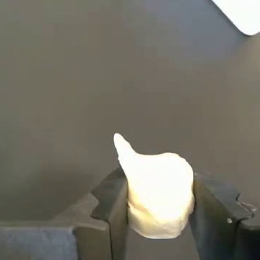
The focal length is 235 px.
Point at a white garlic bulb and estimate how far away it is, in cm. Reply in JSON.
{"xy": [155, 183], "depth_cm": 8.2}
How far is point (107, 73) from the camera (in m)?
0.214
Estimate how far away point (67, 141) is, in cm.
18.5
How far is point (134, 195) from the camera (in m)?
0.082
